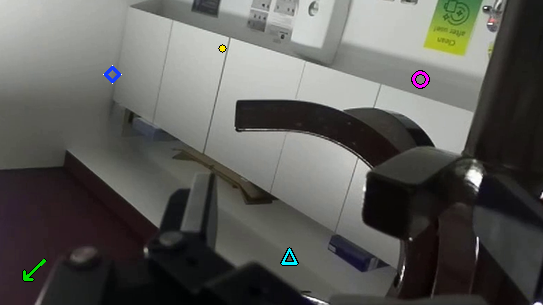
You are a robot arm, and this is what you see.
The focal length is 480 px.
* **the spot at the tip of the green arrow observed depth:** 2.2 meters
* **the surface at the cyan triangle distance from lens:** 2.4 meters
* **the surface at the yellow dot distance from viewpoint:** 2.8 meters
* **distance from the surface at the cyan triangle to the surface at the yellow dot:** 1.3 meters
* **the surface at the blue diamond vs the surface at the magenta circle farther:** The surface at the blue diamond
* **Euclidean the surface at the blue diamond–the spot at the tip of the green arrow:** 1.8 meters
